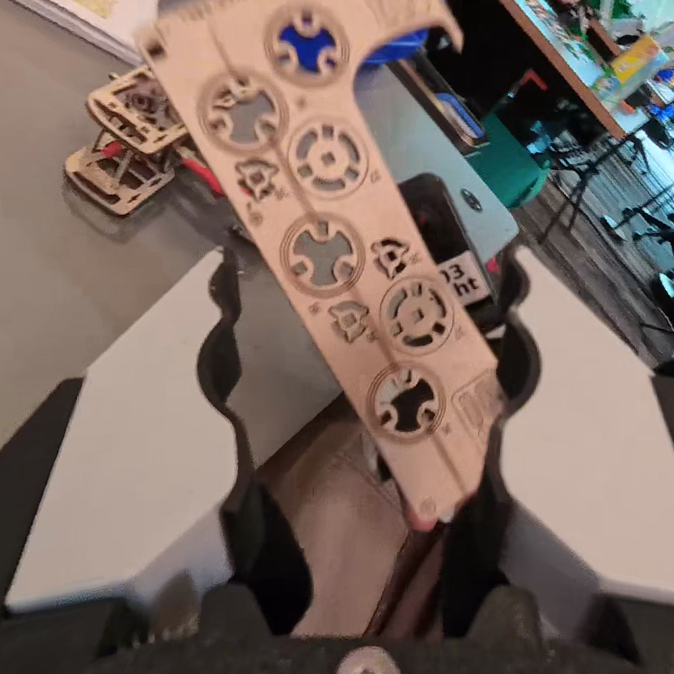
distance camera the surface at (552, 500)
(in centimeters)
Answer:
approx. 7.0 cm
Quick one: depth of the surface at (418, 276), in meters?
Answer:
approx. 0.157 m
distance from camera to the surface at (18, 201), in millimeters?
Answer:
approx. 262 mm
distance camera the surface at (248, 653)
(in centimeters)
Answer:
approx. 5.4 cm
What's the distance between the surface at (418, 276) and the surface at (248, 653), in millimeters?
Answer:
approx. 119 mm
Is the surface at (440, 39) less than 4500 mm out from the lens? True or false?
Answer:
true
